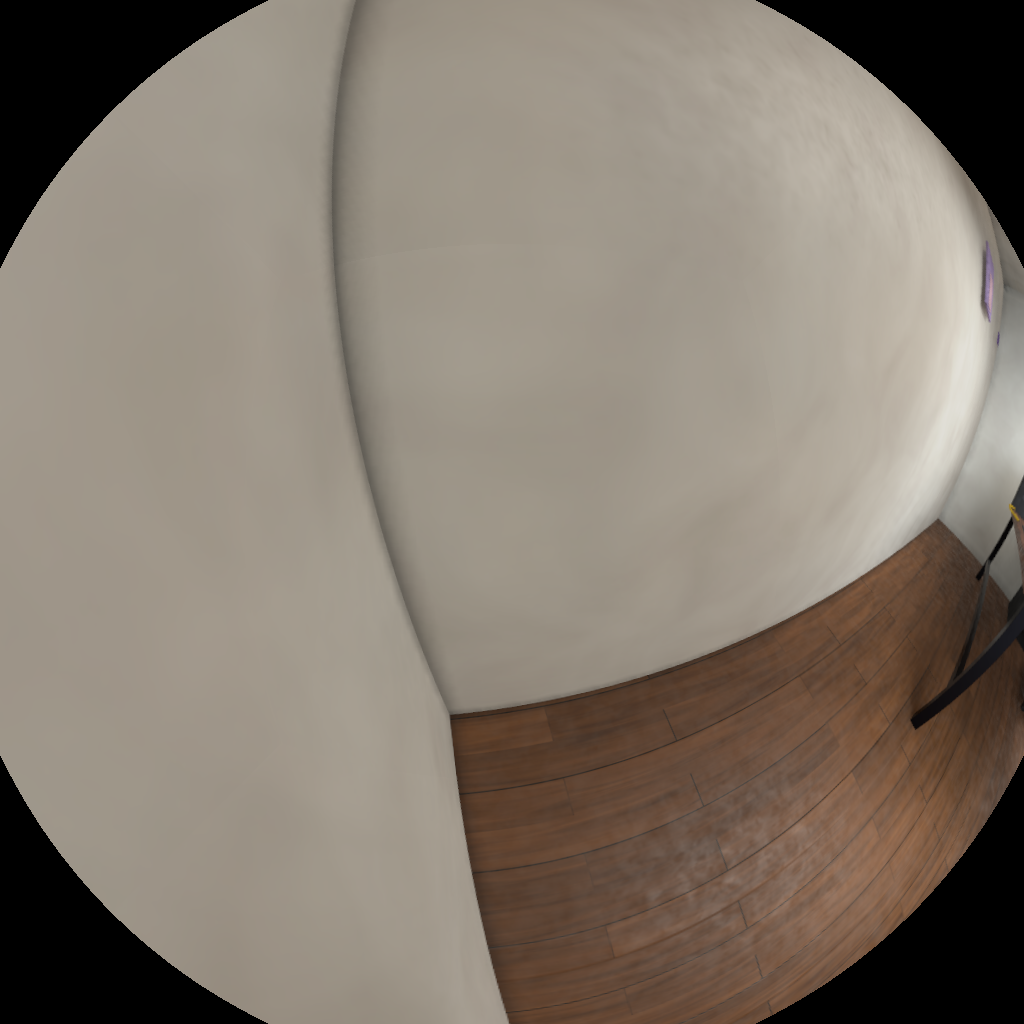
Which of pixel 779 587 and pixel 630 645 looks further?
pixel 779 587

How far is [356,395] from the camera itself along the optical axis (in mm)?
322

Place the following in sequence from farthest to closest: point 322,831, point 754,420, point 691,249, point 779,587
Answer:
point 779,587 > point 754,420 > point 691,249 > point 322,831

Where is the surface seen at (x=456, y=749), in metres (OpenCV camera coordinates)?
(-0.146, 0.624, 0.740)

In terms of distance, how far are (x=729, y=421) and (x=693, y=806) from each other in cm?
91.6

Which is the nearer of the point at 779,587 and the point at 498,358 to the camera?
the point at 498,358

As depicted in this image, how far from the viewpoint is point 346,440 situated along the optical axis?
30.6 cm

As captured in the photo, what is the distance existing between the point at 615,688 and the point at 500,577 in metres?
0.643

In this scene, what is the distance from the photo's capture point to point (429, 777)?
0.408m

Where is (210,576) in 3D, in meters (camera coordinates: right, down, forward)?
(-0.123, 0.026, 0.099)

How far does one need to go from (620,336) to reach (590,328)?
38 millimetres

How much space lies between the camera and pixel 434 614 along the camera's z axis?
54.6 cm

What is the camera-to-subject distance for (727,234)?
0.851 feet

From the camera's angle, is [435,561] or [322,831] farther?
[435,561]

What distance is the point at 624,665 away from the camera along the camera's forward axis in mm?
820

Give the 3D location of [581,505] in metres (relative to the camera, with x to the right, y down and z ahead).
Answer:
(0.096, -0.009, 0.464)

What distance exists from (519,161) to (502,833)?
115.3cm

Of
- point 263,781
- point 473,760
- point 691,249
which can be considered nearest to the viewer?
point 263,781

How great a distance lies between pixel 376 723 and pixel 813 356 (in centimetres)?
79.3

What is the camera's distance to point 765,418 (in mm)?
431

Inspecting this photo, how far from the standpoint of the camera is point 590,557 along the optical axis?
1.741ft

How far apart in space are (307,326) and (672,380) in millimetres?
397

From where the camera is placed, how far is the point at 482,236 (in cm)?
25.1
